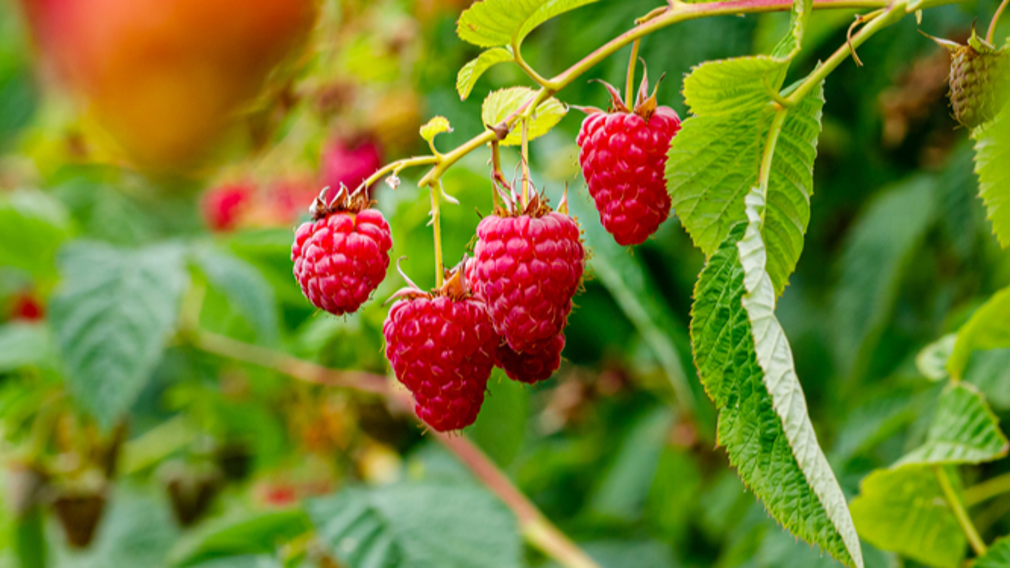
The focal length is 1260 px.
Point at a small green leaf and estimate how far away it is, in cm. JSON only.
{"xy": [112, 321], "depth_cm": 31.6}
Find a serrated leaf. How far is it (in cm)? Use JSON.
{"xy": [740, 156], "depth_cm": 18.3}
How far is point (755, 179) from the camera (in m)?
0.184
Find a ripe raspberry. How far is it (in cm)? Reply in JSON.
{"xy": [528, 268], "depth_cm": 18.9}
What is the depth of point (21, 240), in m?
0.380
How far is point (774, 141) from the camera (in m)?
0.180
